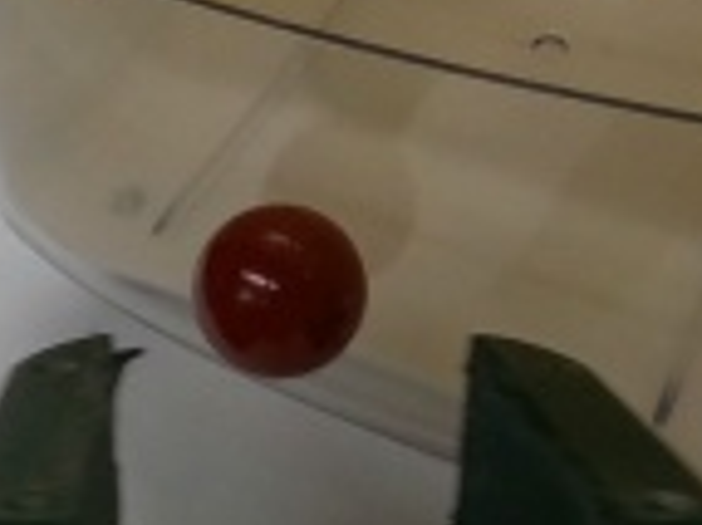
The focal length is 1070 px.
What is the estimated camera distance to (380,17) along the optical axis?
0.220 meters

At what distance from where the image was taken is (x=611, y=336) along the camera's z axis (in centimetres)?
15.9

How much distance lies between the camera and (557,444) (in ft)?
0.274

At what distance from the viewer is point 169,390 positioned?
0.165 metres

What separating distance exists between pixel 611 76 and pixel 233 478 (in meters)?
0.105

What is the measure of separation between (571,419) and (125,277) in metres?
0.102

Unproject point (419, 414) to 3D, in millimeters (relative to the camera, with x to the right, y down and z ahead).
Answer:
(9, 22, 155)

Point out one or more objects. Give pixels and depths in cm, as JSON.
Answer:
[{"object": "translucent drawer", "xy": [640, 66], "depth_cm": 20.8}]

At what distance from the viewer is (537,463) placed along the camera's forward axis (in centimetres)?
8.5

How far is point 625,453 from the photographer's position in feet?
0.269

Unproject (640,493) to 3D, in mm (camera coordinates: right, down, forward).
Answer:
(20, 16, 76)

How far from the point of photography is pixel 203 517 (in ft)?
0.495

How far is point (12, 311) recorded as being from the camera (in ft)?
0.579
